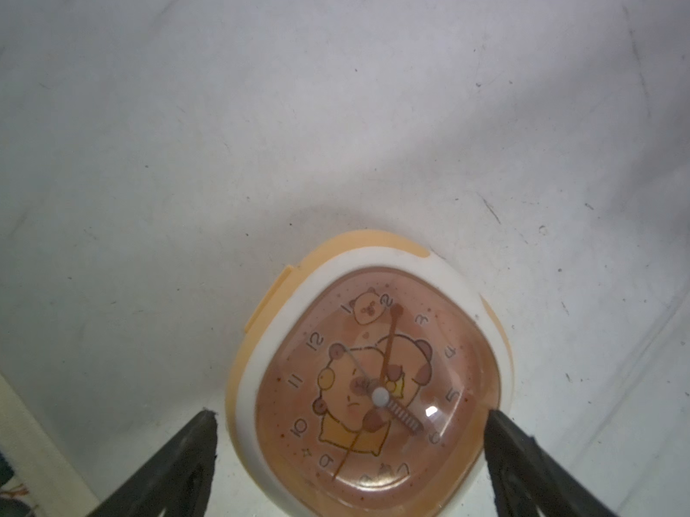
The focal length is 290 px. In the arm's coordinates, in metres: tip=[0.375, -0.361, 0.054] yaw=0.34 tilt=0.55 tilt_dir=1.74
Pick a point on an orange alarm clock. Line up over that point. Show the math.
Orange alarm clock: pixel (371, 380)
Going straight down, the gripper lands at: (341, 420)
Offset right in the image ≈ 0.010 m
Offset up in the image ≈ 0.011 m
Image right, in the arm's axes = (cos(yaw), sin(yaw)) = (cos(0.34), sin(0.34)) = (0.943, 0.333)
Image up, in the arm's axes = (-sin(yaw), cos(yaw)) = (-0.333, 0.943)
Move = offset right × image right + offset up × image up = 0.010 × (0.943, 0.333) + 0.011 × (-0.333, 0.943) = (0.006, 0.014) m
Target = tip + move = (0.375, -0.361) + (0.006, 0.014) = (0.381, -0.347) m
Distance to move = √(0.006² + 0.014²) = 0.015 m
Lined up already (within 0.02 m)? 0.015 < 0.02, so yes
